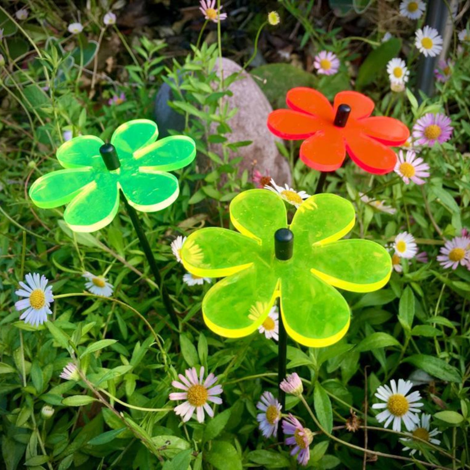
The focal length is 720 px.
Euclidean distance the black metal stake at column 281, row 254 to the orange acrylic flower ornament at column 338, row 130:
13 centimeters.
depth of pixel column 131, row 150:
42 centimeters.
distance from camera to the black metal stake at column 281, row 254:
34 centimeters.
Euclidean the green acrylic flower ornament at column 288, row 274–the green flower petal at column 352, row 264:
3 centimeters.
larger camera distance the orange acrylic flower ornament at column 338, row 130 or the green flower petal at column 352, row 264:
The orange acrylic flower ornament.
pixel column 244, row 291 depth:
35 centimeters.
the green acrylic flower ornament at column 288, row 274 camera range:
35 centimeters.
